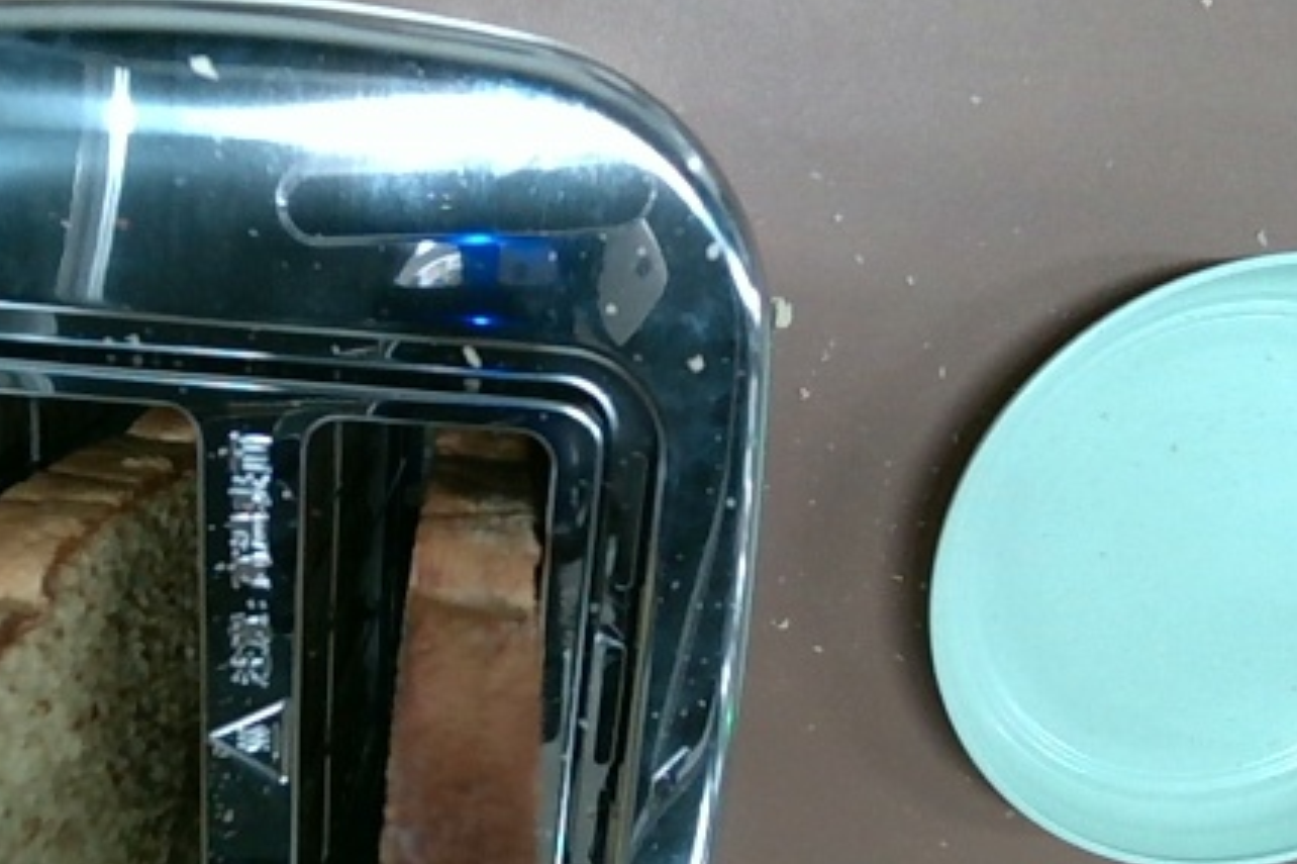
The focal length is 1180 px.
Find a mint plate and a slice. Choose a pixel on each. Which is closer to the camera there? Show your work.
Mint plate: pixel (1228, 553), depth ≈ 36.7 cm
Slice: pixel (468, 662), depth ≈ 15.0 cm
Depths: 15.0 < 36.7
Closer: slice
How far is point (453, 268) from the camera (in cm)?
16.1
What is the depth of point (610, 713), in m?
0.18
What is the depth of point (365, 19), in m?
0.16
